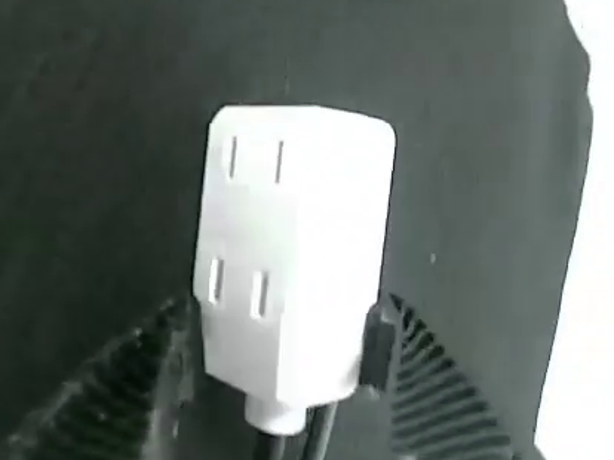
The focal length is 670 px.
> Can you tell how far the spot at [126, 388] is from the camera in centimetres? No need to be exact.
~10 cm.
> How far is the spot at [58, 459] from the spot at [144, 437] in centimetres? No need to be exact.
~1 cm.
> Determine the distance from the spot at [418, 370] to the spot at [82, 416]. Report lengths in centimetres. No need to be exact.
~5 cm.
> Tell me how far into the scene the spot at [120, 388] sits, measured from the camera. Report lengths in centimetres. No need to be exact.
~10 cm.
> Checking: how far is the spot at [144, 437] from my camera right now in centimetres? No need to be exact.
~9 cm.
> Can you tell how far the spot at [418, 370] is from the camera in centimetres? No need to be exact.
~10 cm.
